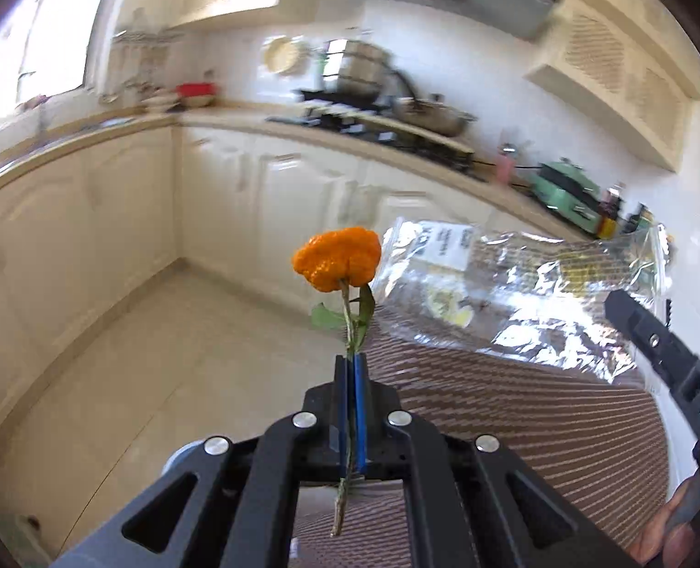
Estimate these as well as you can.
> What's the distance from my viewpoint to point [483, 102], in millimeters? Digits only.
958
> Along the viewing direction, how far away is point [269, 411], in millimeters? Digits only.
858
> Tell me if point [501, 80] is nearer to the camera than 2000 mm. Yes or no?
Yes
> Give the depth of point [200, 107] relative to the camera. (in millimeters) Digits only.
1208
